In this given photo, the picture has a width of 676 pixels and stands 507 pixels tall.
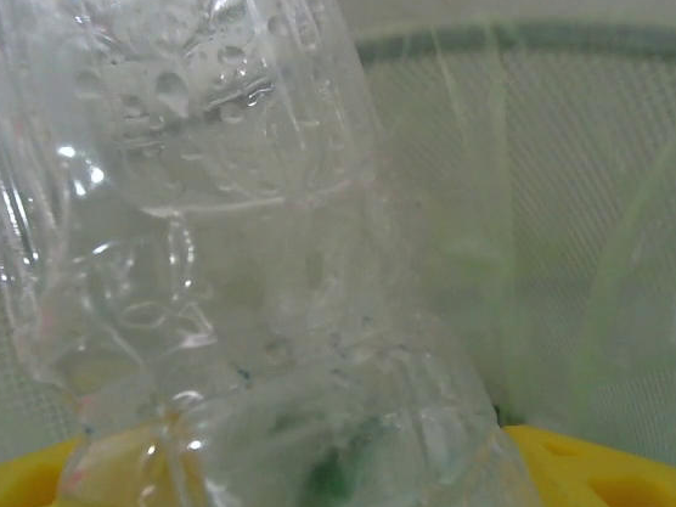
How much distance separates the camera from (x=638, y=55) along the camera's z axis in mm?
134

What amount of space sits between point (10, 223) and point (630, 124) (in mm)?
165

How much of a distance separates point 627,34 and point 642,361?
0.429 ft

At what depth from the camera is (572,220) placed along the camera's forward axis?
0.572 ft

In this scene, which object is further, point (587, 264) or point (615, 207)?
point (587, 264)

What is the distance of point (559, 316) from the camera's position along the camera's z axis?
21.4 centimetres

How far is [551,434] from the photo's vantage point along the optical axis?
8.3cm

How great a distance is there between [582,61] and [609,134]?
0.024m

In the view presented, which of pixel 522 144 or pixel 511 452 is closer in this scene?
pixel 511 452

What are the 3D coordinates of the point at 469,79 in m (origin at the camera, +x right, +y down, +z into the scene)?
(0.043, -0.057, 0.156)

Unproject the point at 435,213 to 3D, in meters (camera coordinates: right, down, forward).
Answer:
(0.041, -0.017, 0.201)

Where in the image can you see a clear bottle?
[235,270]

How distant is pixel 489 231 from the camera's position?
0.197m

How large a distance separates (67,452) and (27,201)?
53 millimetres

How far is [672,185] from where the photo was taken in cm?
14.5

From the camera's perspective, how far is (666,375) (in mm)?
187

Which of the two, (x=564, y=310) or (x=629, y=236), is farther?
(x=564, y=310)

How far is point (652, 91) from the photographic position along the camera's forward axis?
0.136 m
